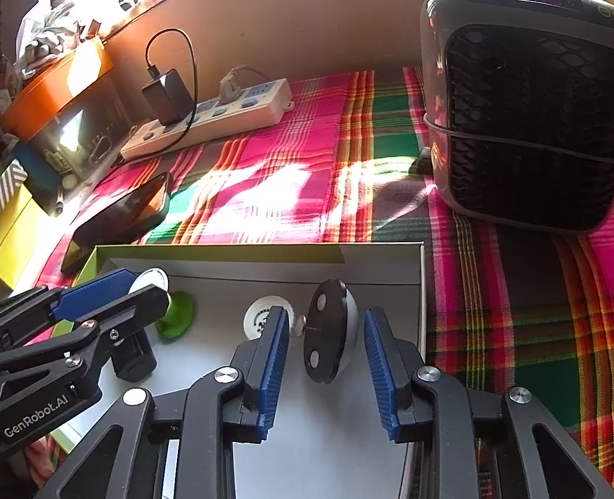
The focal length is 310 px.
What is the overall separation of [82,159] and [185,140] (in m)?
0.271

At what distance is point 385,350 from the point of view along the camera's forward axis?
0.295 ft

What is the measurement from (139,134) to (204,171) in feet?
0.656

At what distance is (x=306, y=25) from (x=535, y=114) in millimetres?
363

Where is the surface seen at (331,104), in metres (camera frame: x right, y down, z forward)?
(0.024, -0.154, 0.304)

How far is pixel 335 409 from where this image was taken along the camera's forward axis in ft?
0.414

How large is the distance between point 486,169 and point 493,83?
0.044 metres

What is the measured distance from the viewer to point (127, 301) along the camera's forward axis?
5.23 inches

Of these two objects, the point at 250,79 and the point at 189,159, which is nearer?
the point at 189,159

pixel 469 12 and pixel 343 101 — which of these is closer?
pixel 469 12

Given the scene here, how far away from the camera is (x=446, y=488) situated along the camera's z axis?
0.135 ft

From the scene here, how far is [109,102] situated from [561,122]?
0.646 meters

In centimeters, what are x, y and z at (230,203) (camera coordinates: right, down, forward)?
(-6.1, -3.6, 23.9)

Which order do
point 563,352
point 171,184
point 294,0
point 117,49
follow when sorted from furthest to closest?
point 117,49 → point 294,0 → point 171,184 → point 563,352

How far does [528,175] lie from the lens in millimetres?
115

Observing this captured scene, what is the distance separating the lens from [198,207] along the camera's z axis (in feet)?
0.831

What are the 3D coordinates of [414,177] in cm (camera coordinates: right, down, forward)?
(7.4, -5.0, 20.0)

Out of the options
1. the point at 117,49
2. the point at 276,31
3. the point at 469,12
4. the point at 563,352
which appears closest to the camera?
the point at 469,12

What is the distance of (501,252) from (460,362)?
6.8 cm

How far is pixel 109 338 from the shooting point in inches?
4.54

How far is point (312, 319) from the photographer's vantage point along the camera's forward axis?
139 mm

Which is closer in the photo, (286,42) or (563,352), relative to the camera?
(563,352)

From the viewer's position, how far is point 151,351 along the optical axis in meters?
0.158
